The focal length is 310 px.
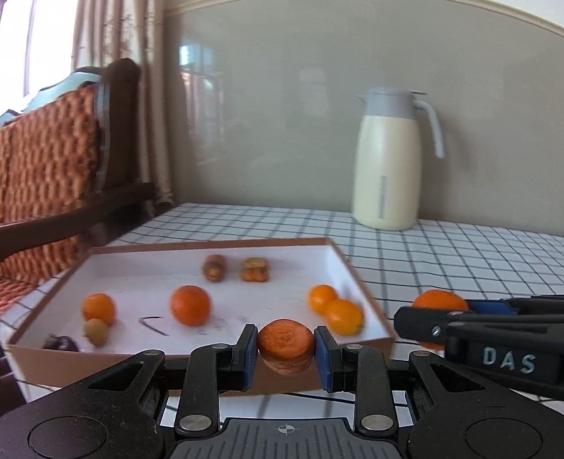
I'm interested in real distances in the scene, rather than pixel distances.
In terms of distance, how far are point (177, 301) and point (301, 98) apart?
1.825 ft

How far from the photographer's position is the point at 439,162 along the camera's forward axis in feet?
2.060

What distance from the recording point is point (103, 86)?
0.590 m

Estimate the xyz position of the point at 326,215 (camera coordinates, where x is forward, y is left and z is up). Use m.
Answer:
(0.659, -0.094, 0.031)

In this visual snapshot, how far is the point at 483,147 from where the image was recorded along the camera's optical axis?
1.927 ft

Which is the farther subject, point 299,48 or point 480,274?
point 299,48

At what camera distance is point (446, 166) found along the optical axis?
62.5 cm

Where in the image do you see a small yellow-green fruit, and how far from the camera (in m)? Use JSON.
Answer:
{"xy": [96, 332], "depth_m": 0.247}

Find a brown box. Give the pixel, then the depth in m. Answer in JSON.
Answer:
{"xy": [187, 338], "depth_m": 0.271}

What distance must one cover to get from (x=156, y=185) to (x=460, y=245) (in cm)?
72.5

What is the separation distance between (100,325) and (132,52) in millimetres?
730

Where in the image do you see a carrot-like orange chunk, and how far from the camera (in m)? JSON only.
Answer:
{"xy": [286, 345], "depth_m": 0.133}

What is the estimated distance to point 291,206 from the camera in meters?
0.749

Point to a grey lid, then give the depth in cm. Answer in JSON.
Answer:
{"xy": [389, 104], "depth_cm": 50.8}

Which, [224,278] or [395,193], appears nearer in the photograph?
[224,278]

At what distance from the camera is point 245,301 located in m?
0.336

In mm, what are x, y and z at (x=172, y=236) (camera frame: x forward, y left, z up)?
(542, 199, -11)

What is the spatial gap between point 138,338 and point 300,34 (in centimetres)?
68.9

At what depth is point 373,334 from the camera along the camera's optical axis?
245mm

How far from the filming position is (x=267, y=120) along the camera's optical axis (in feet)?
2.310

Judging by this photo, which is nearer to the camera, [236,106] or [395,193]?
[395,193]
